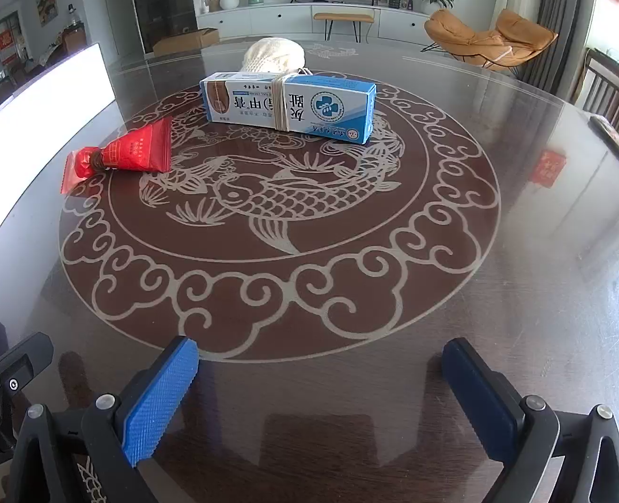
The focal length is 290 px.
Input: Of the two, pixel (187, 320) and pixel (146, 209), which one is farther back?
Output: pixel (146, 209)
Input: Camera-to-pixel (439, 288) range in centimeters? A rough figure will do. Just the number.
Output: 13
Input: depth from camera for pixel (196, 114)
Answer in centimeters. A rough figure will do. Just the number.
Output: 25
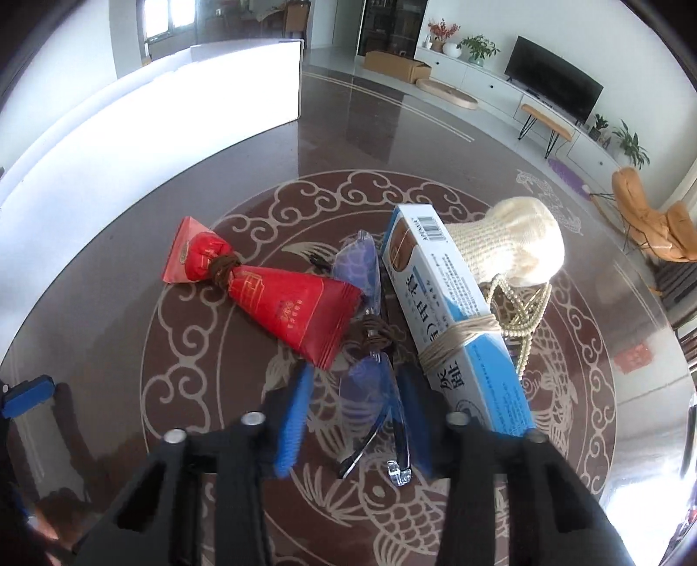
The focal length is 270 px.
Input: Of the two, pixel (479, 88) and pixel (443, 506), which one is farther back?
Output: pixel (479, 88)
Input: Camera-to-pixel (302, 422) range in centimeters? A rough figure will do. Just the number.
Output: 9
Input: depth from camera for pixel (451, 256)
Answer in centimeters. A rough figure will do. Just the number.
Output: 12
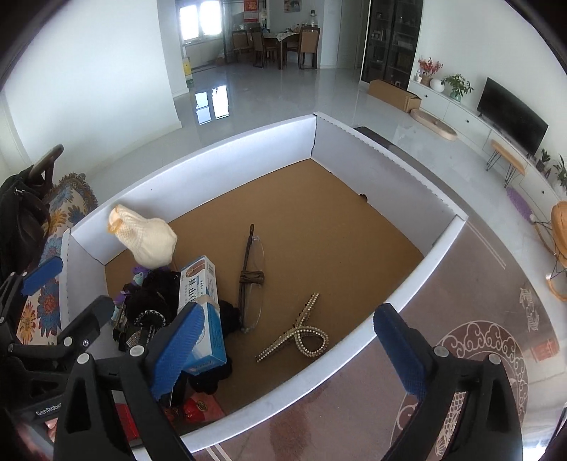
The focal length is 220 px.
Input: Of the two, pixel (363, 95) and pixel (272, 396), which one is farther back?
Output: pixel (363, 95)
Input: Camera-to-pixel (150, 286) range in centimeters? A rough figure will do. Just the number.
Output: 21
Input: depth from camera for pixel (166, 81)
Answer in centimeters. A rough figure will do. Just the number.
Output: 120
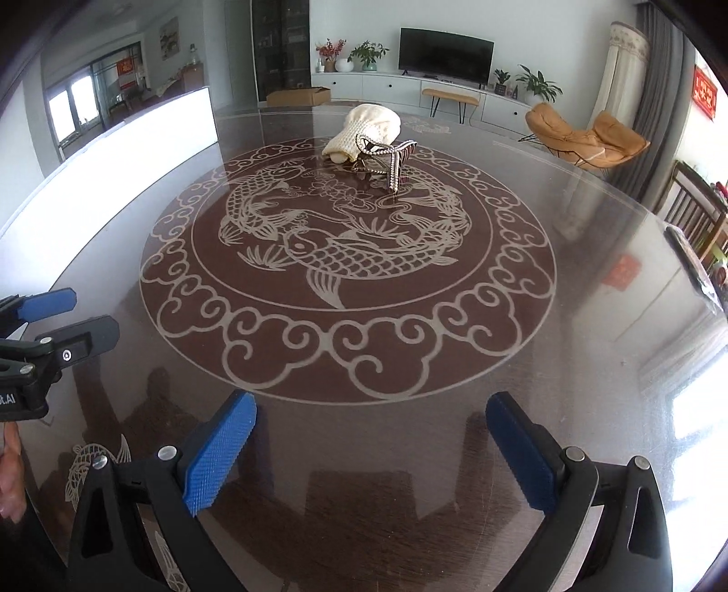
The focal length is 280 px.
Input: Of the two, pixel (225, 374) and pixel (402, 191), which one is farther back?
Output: pixel (402, 191)
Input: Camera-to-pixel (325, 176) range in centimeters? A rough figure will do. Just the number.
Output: 24
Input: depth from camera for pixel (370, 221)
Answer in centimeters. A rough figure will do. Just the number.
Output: 20
